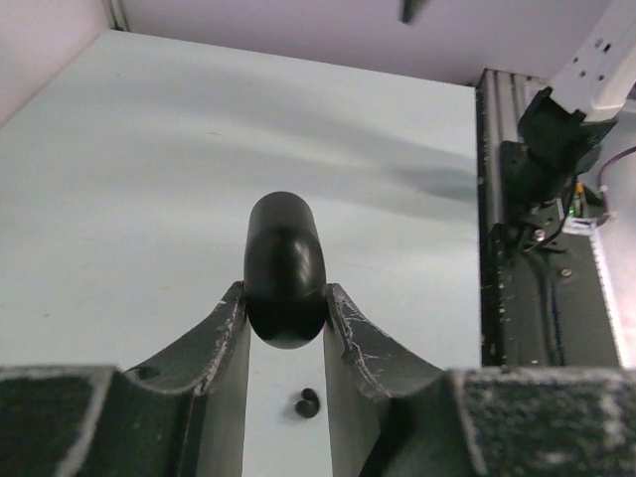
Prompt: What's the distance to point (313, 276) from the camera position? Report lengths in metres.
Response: 0.123 meters

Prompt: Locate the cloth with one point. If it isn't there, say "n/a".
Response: n/a

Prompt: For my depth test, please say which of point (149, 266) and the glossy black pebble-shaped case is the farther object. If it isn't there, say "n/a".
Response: Point (149, 266)

